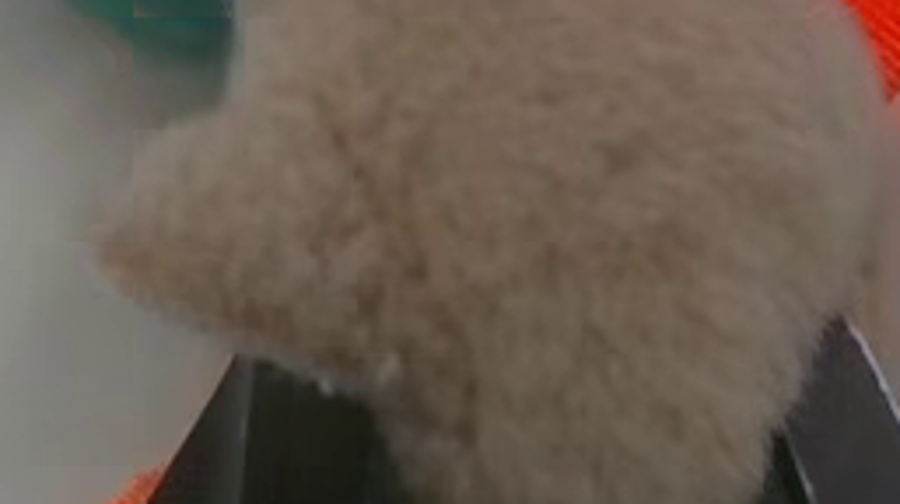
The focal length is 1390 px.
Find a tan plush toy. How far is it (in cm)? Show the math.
Position in the image: (569, 190)
Opposite edges: (125, 182), (812, 353)
Size in pixels = sqrt((812 - 125)^2 + (353 - 182)^2) = 708 px
True size: about 3.6 cm
Depth = focal length * true size / size in pixels = 1390 * 3.6 / 708 = 7.1 cm
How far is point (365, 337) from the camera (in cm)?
6.7
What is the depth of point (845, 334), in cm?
7.2
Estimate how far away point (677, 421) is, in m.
0.065
